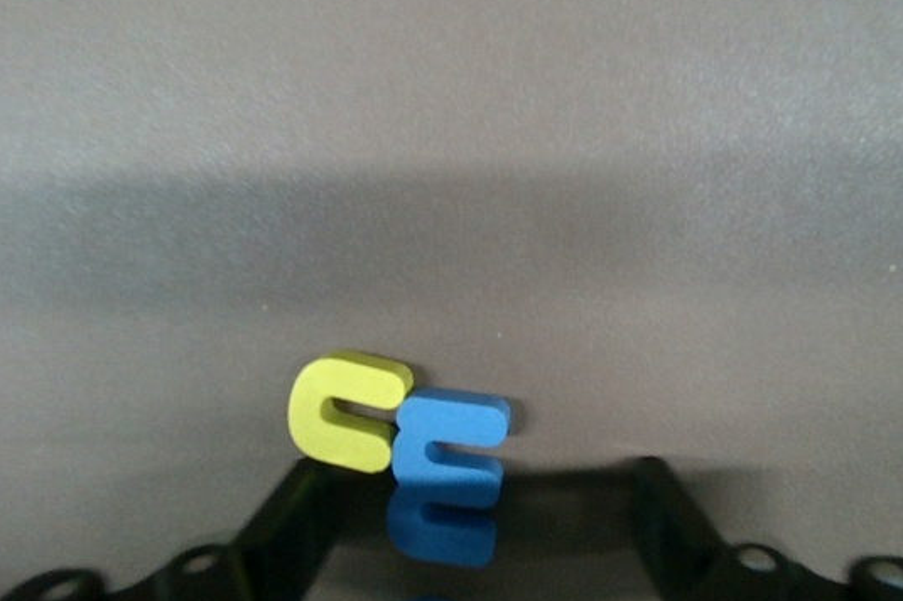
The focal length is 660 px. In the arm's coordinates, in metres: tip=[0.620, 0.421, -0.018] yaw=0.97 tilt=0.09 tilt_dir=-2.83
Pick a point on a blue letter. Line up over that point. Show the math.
Blue letter: pixel (446, 475)
Spot straight below the gripper: (485, 471)
Error right in the picture ≈ -0.006 m
Error up in the picture ≈ 0.008 m
Picture right, in the arm's axes = (cos(yaw), sin(yaw)) = (cos(0.97), sin(0.97)) = (0.565, 0.825)
Picture up, in the arm's axes = (-sin(yaw), cos(yaw)) = (-0.825, 0.565)
Move = error right * picture right + error up * picture up = -0.006 * (0.565, 0.825) + 0.008 * (-0.825, 0.565) = (-0.010, 0.000) m
Target = tip + move = (0.620, 0.421) + (-0.010, 0.000) = (0.610, 0.421) m
Length of the move = sqrt((-0.010)^2 + 0.000^2) = 0.010 m
Lined up to begin with (within 0.02 m)? 0.010 < 0.02, so yes
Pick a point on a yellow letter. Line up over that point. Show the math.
Yellow letter: pixel (345, 411)
Spot straight below the gripper: (485, 471)
Error right in the picture ≈ -0.030 m
Error up in the picture ≈ 0.021 m
Picture right, in the arm's axes = (cos(yaw), sin(yaw)) = (cos(0.97), sin(0.97)) = (0.565, 0.825)
Picture up, in the arm's axes = (-sin(yaw), cos(yaw)) = (-0.825, 0.565)
Move = error right * picture right + error up * picture up = -0.030 * (0.565, 0.825) + 0.021 * (-0.825, 0.565) = (-0.034, -0.013) m
Target = tip + move = (0.620, 0.421) + (-0.034, -0.013) = (0.586, 0.408) m
Length of the move = sqrt((-0.034)^2 + (-0.013)^2) = 0.036 m
Lined up to begin with (within 0.02 m)? 0.036 >= 0.02, so no
